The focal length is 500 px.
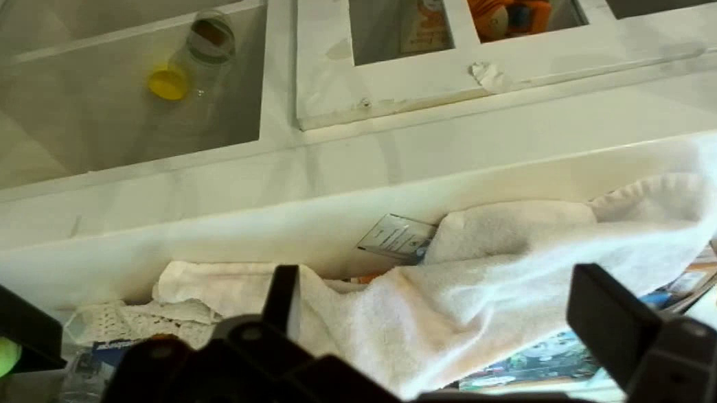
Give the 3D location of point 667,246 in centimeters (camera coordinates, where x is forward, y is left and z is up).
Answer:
(39.6, -23.8, -3.5)

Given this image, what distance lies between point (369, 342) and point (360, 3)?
459 millimetres

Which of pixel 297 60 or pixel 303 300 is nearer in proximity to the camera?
pixel 303 300

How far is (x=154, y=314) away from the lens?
49.1 centimetres

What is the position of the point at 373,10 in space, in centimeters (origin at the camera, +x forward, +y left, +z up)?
(69.3, -2.0, 25.9)

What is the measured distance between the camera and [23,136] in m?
0.83

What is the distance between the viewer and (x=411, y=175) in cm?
40.6

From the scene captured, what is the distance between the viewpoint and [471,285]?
419mm

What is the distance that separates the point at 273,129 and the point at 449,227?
20.1 cm

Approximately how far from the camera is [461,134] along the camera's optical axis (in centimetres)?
42.2

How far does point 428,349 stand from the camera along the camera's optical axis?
45.1cm

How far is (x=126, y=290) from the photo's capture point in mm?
521

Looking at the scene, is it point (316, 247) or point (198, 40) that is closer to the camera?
point (316, 247)

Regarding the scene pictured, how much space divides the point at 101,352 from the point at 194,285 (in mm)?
167

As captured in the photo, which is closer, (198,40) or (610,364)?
(610,364)

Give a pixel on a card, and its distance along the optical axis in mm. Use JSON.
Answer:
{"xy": [398, 237], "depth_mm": 463}

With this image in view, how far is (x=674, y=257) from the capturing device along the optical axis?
40.8 cm

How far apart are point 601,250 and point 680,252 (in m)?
0.07
